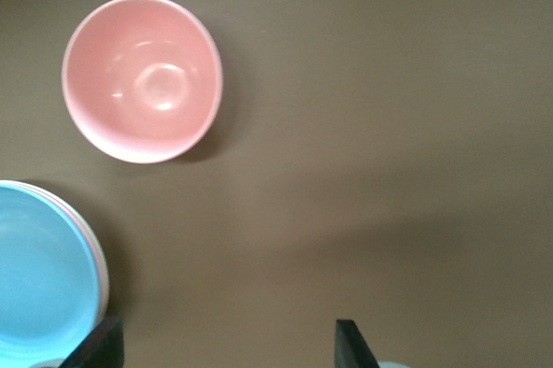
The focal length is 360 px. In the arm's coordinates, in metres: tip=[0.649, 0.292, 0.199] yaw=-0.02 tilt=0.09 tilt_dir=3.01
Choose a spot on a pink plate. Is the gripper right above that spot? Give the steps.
Pink plate: at (98, 252)
Spot straight below the gripper: (261, 234)
Error right in the picture ≈ -0.156 m
Error up in the picture ≈ -0.011 m
Picture right, in the arm's axes = (cos(yaw), sin(yaw)) = (cos(-0.02), sin(-0.02)) = (1.000, -0.020)
Picture up, in the arm's axes = (-sin(yaw), cos(yaw)) = (0.020, 1.000)
Move = error right × picture right + error up × picture up = -0.156 × (1.000, -0.020) + (-0.011) × (0.020, 1.000) = (-0.156, -0.008) m
New position = tip + move = (0.649, 0.292) + (-0.156, -0.008) = (0.493, 0.284) m
Length of the move = √((-0.156)² + (-0.008)²) = 0.156 m
Lined up (within 0.02 m)? 0.156 ≥ 0.02, so no
